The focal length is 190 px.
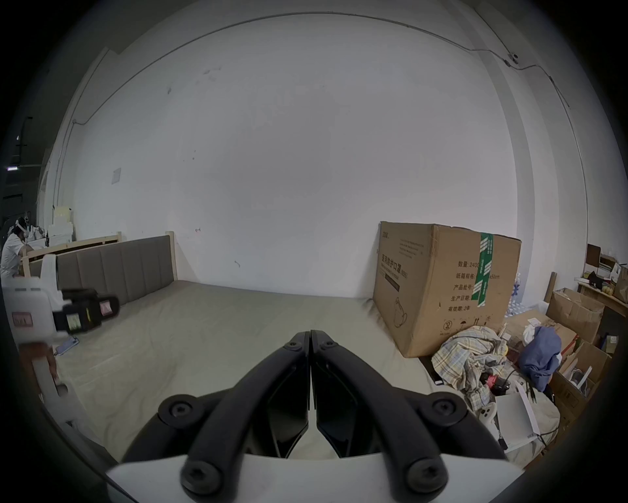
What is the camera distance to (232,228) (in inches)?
45.77

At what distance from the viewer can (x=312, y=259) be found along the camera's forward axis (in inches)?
45.74

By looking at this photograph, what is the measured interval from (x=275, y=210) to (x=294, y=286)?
498mm

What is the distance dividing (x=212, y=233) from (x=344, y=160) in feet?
3.32

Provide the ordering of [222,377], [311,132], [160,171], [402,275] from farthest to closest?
[160,171]
[311,132]
[402,275]
[222,377]

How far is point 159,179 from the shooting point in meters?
1.13

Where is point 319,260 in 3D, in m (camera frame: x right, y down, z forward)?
(0.033, 0.052, 1.160)

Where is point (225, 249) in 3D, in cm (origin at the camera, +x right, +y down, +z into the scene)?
(-60.9, -2.1, 118.7)

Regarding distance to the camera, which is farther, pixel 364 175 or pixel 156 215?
pixel 156 215

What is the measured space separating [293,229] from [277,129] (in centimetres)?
68.3

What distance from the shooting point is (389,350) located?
62.6cm

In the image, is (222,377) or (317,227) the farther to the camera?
(317,227)

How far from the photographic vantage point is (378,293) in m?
1.05

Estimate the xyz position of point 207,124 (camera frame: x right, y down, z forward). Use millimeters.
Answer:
(-814, -970, 1044)

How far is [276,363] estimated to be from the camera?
7.1 centimetres

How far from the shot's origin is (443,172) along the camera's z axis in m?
1.00

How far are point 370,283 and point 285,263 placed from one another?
1.855 ft

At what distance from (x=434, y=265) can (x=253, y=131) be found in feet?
4.20

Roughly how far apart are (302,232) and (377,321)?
0.67 meters

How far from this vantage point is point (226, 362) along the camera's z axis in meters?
0.51

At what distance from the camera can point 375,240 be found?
3.672ft

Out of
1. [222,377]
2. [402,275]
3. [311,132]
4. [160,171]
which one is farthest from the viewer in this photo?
[160,171]

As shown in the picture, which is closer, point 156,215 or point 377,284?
point 377,284
